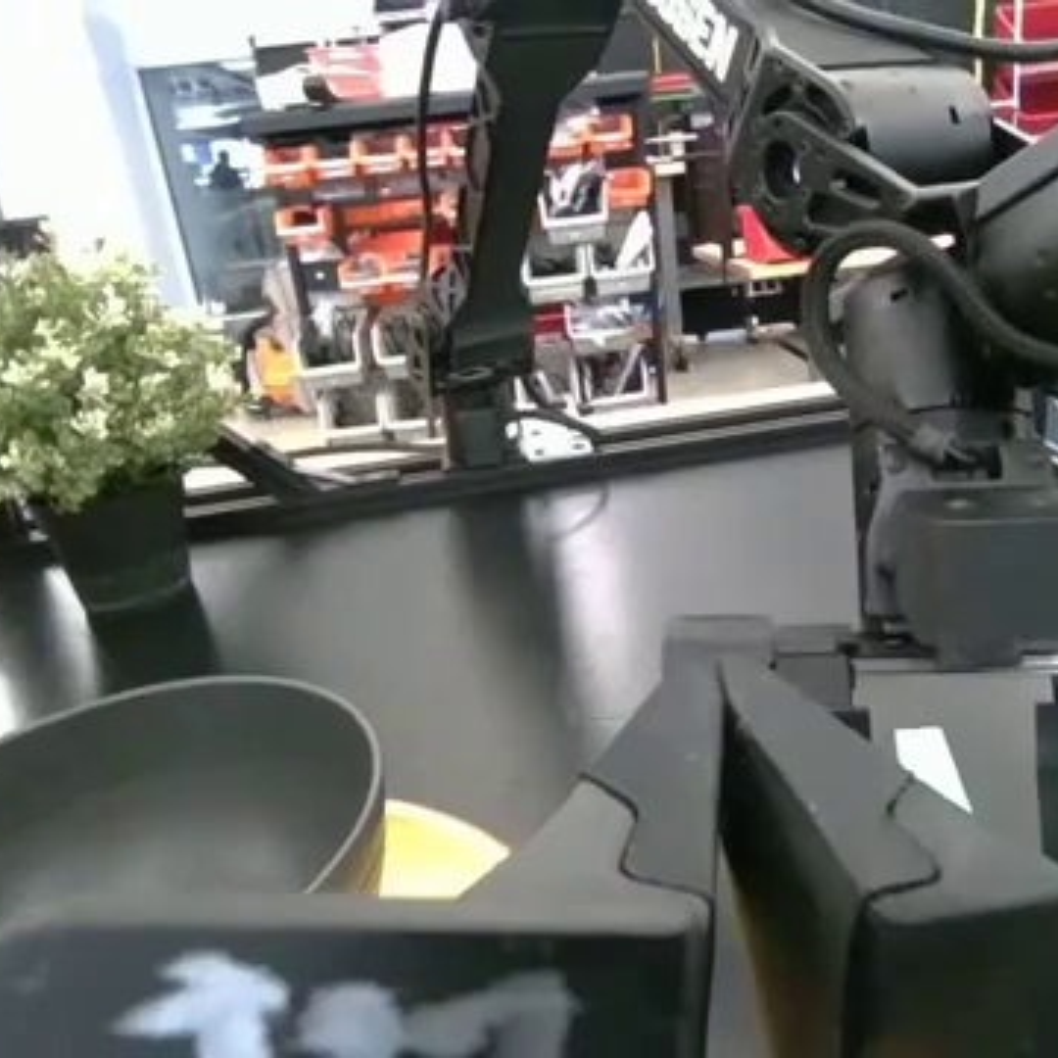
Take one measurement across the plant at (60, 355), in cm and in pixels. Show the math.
Actual size ≈ 13.6 cm
Edge pixels: (58, 250), (65, 509)
Size in pixels = √((65 − 58)² + (509 − 250)²) = 259 px
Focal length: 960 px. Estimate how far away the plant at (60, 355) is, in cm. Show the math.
Distance = focal length × actual size ÷ size in pixels = 960 × 13.6 ÷ 259 = 50.4 cm
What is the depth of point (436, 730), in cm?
41.6
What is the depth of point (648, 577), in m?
0.536
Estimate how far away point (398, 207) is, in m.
2.074
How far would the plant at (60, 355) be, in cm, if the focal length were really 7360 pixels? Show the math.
Distance = focal length × actual size ÷ size in pixels = 7360 × 13.6 ÷ 259 = 386.5 cm
